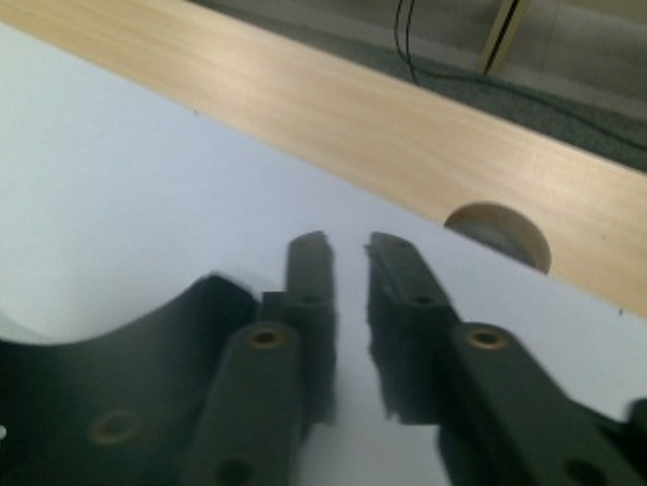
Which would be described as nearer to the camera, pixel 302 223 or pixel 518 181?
pixel 302 223

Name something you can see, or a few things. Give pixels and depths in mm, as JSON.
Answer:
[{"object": "black fabric", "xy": [33, 395], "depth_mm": 124}]

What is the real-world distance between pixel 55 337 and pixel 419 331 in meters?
0.134

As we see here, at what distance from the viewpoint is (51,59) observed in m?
0.229

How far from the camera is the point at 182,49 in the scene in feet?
0.898

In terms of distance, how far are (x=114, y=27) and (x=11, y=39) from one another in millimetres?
66

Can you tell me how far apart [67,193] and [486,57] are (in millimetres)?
1341

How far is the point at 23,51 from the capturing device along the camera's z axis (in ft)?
0.760

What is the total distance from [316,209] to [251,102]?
3.98 inches

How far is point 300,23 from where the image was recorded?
140.7cm

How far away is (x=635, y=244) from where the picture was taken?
21.2 centimetres

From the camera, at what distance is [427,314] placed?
78 mm

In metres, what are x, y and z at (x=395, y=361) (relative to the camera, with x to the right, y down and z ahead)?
(0.013, 0.022, 0.083)

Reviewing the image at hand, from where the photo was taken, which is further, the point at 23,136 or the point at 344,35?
the point at 344,35

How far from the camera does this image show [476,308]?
166 mm

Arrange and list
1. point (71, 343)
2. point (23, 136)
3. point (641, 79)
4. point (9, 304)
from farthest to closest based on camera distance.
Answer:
1. point (641, 79)
2. point (23, 136)
3. point (9, 304)
4. point (71, 343)

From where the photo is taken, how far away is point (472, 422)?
0.061 m

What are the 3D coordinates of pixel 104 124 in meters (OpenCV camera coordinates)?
(-0.105, -0.057, 0.206)
